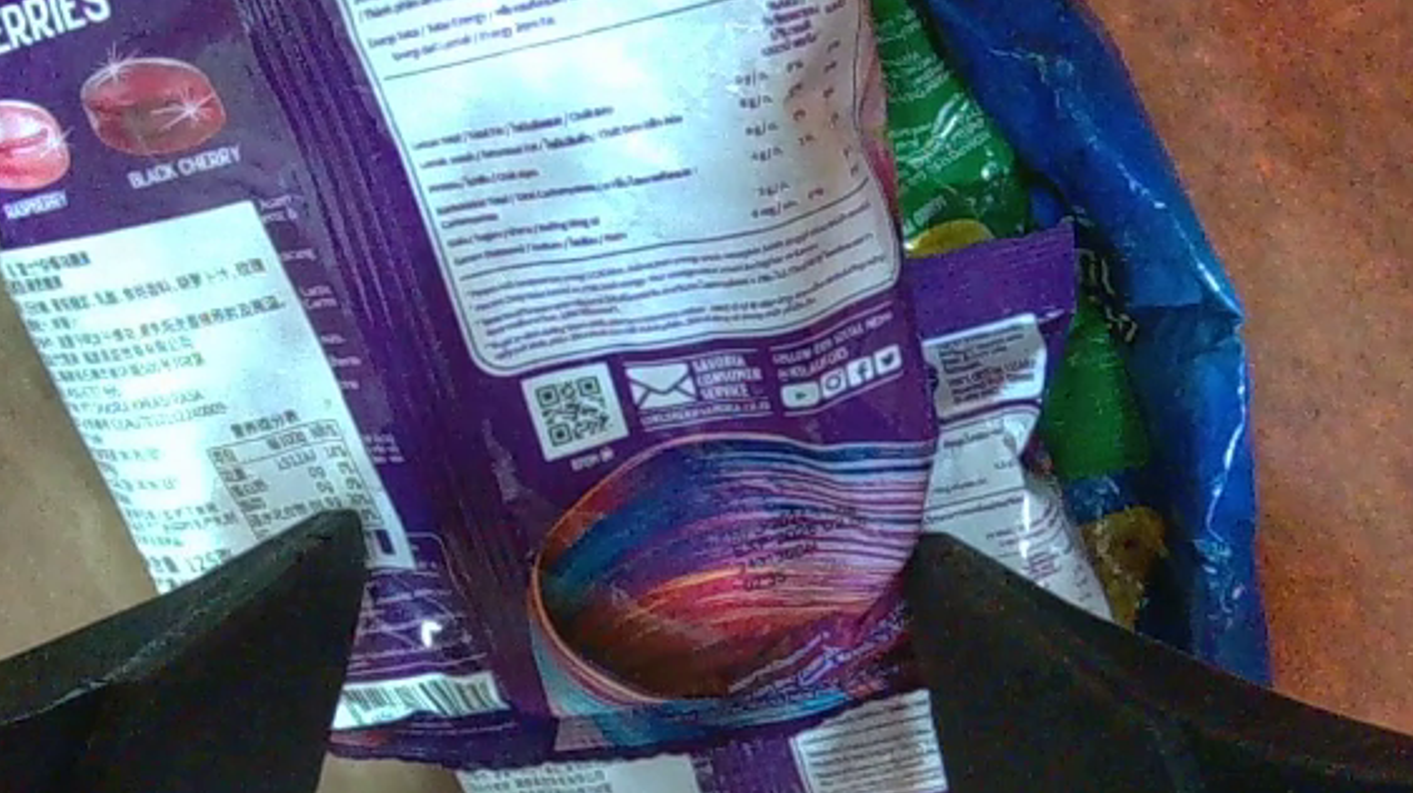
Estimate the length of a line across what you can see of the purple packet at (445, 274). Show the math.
True span ≈ 11.4 cm
Endpoints: (16, 296), (898, 252)
Span in pixels = √((898 - 16)² + (296 - 252)²) = 883 px
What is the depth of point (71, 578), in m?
0.153
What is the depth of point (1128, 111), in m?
0.117
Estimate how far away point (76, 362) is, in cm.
13.1
